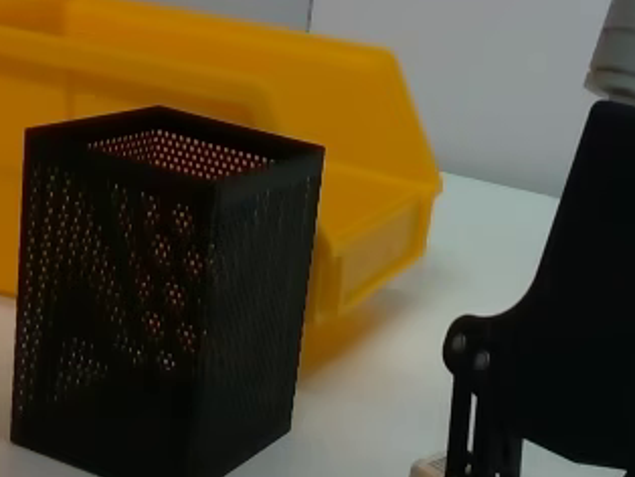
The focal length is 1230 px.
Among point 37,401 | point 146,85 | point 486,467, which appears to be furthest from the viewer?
point 146,85

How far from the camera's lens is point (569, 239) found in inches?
12.07

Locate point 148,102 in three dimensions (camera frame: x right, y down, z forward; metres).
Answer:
(-0.066, -0.054, 0.492)

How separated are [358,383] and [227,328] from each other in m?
0.126

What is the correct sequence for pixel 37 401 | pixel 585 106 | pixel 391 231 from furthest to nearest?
pixel 585 106
pixel 391 231
pixel 37 401

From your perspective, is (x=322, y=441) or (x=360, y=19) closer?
(x=322, y=441)

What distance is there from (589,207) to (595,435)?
0.058m

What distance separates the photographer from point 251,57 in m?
0.608

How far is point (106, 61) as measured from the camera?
19.36 inches

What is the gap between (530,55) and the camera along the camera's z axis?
0.870 meters

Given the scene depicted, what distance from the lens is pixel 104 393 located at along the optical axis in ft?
1.327

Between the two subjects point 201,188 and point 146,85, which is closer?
point 201,188

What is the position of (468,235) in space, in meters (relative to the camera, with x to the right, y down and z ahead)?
(0.091, -0.002, 0.738)

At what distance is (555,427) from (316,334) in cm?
24.9

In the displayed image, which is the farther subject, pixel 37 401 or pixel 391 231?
pixel 391 231

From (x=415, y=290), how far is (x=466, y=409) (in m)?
0.288

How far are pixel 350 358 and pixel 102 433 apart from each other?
15.1cm

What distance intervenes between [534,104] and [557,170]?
5.1 centimetres

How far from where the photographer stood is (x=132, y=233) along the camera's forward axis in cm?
38.5

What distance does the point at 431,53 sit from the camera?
0.897 m

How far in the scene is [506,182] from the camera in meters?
0.898

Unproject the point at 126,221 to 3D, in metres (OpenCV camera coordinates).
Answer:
(-0.059, -0.005, 0.385)

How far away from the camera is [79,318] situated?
1.321ft
